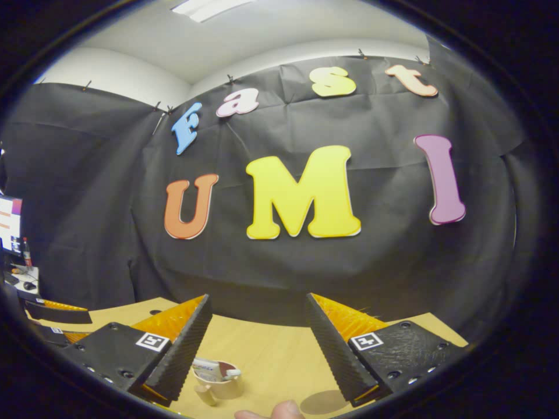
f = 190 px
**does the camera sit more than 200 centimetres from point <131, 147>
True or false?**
false

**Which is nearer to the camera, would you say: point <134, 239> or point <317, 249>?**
point <317, 249>

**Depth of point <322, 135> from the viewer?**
around 59.0 centimetres

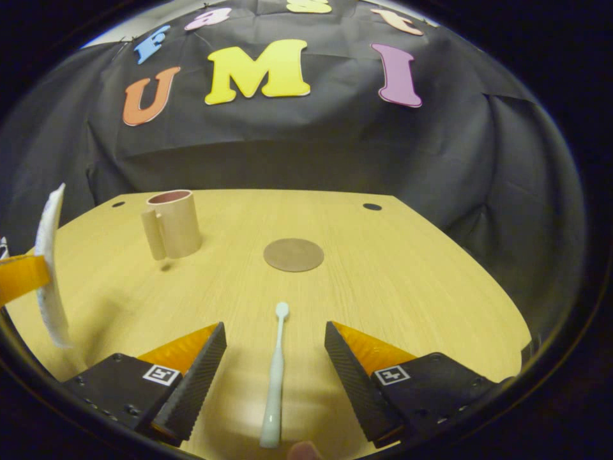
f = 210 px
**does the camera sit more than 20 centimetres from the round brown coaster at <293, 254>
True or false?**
true

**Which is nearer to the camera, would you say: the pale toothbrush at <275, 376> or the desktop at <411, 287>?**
the pale toothbrush

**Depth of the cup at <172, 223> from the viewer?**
around 24.4 centimetres

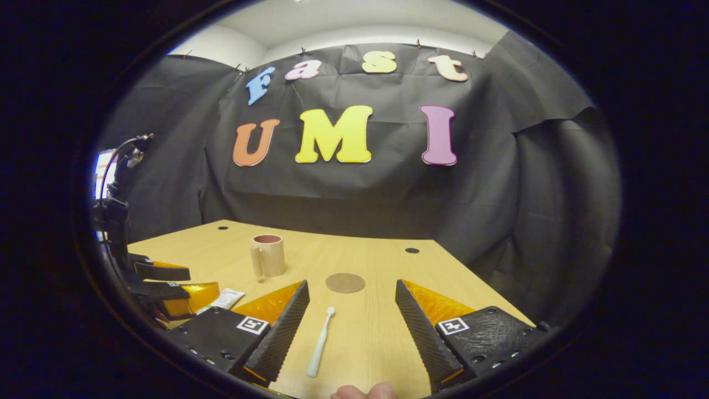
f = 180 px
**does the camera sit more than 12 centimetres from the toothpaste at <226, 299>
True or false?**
true

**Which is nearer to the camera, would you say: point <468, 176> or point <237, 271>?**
point <237, 271>

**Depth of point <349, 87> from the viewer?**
around 73.5 centimetres

